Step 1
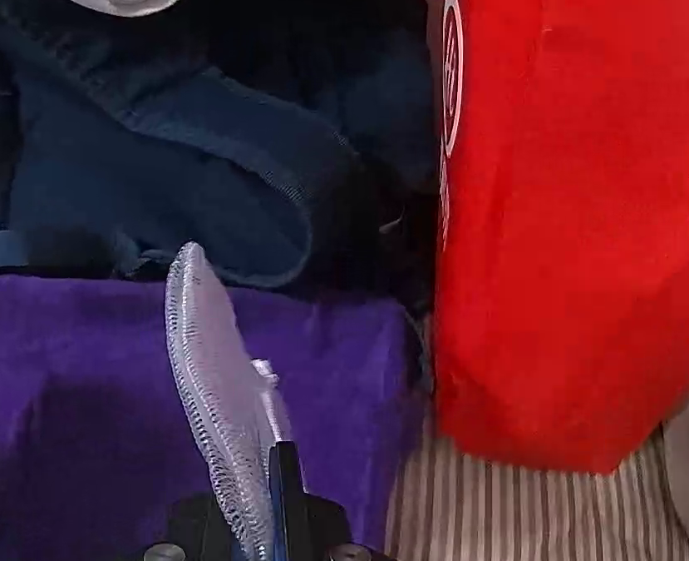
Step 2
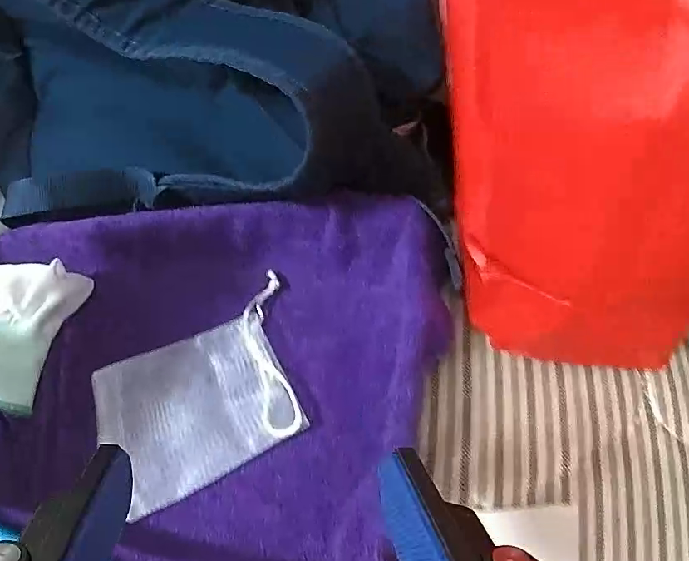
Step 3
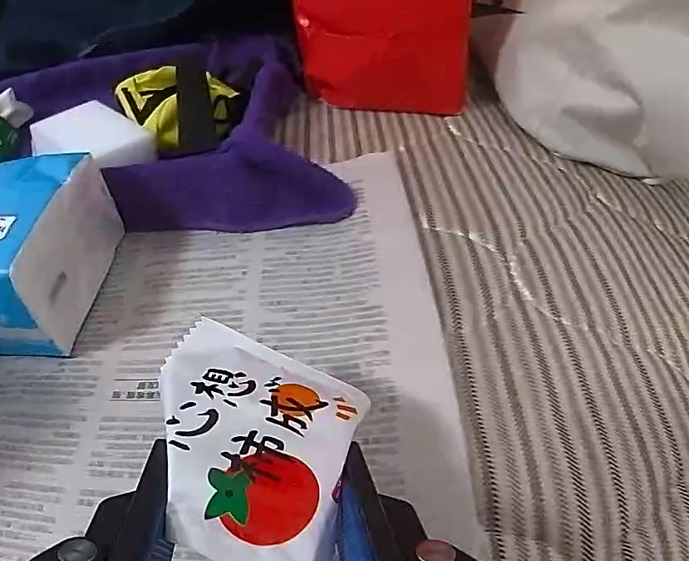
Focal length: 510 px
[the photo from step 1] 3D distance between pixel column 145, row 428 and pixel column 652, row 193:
271 mm
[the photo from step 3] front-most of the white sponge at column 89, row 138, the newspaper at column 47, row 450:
The newspaper
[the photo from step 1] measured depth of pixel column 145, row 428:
268 mm
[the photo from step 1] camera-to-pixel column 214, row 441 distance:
105 mm
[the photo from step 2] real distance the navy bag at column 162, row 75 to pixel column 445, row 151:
204 mm
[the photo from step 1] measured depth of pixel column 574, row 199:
145 mm
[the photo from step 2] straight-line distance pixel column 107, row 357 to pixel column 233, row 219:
114 mm
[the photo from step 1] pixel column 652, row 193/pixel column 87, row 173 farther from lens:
Pixel column 87, row 173
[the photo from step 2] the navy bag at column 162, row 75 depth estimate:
332 mm
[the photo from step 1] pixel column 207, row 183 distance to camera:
339 mm
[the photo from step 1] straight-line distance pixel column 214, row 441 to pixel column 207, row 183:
264 mm
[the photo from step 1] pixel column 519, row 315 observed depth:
182 mm
